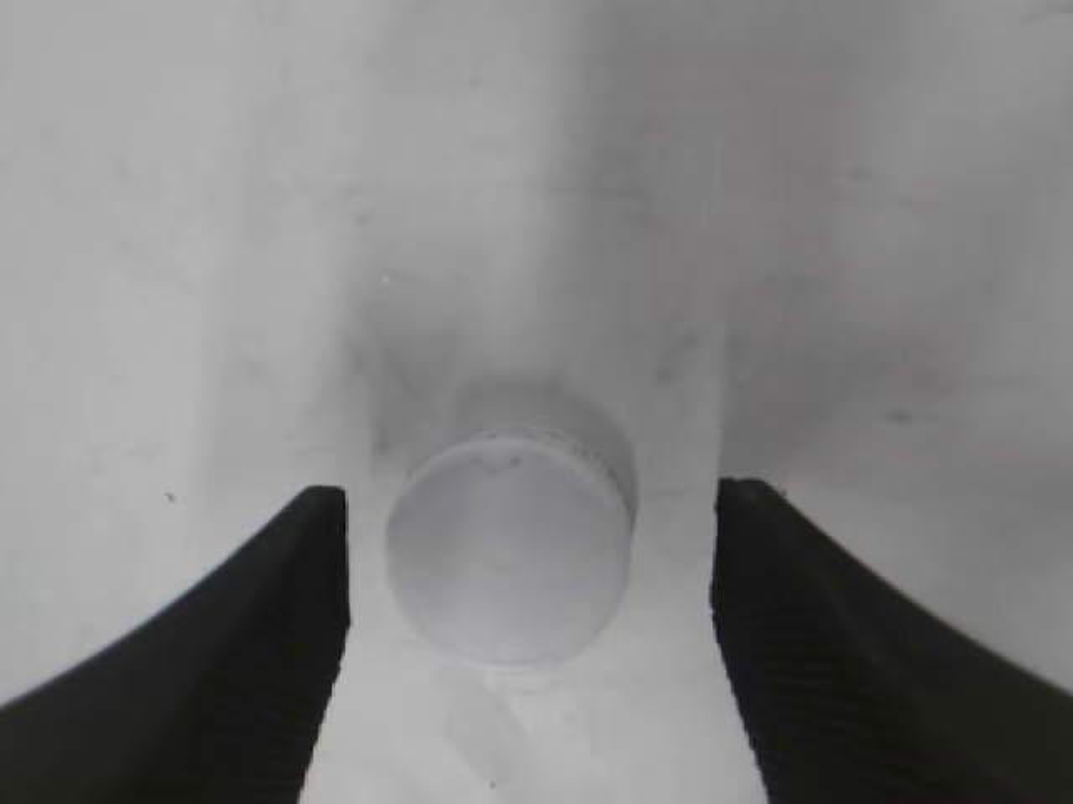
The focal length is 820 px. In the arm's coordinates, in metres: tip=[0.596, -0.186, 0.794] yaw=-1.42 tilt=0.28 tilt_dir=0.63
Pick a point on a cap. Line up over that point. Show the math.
Cap: pixel (510, 543)
Spot straight below the gripper: (542, 510)
Offset right in the image: about -0.006 m
Offset up in the image: about -0.005 m
Image right, in the arm's axes = (cos(yaw), sin(yaw)) = (cos(-1.42), sin(-1.42)) = (0.150, -0.989)
Image up, in the arm's axes = (-sin(yaw), cos(yaw)) = (0.989, 0.150)
Move = offset right * image right + offset up * image up = -0.006 * (0.150, -0.989) + (-0.005) * (0.989, 0.150) = (-0.006, 0.005) m
Target = tip + move = (0.596, -0.186) + (-0.006, 0.005) = (0.590, -0.181) m
Length of the move = sqrt((-0.006)^2 + 0.005^2) = 0.008 m
Lined up before the move (within 0.02 m)? 0.008 < 0.02, so yes
